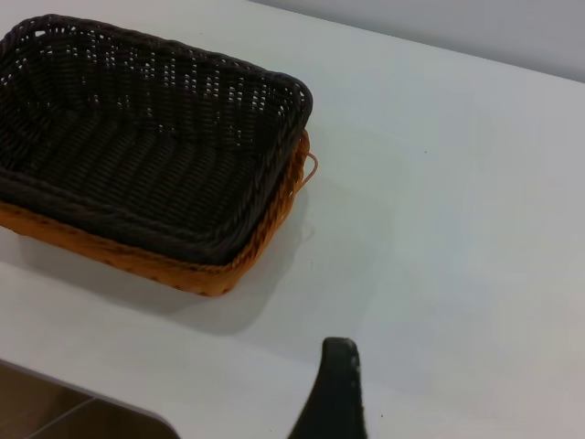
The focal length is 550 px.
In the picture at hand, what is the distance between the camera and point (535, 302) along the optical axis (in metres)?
0.542

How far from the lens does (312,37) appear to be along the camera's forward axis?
0.761 metres

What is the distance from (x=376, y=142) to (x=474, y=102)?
0.149 m

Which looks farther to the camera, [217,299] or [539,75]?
[539,75]

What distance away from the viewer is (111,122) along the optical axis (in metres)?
0.617

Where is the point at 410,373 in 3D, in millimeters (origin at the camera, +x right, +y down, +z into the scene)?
(109, 132, 495)

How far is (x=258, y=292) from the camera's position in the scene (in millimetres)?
535

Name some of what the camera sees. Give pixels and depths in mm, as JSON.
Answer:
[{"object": "stacked black basket", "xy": [138, 155], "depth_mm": 598}]

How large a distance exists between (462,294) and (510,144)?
0.222 metres

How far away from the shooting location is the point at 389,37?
770mm

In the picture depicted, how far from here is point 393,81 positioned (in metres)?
0.717

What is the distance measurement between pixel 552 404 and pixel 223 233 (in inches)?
12.64

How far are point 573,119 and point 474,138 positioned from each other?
135 mm

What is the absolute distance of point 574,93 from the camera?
2.360 feet

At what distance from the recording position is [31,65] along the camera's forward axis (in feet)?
1.839

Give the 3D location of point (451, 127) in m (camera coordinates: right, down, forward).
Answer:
(0.197, -0.117, 0.674)

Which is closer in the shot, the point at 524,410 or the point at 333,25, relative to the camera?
the point at 524,410

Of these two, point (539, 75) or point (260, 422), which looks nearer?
point (260, 422)
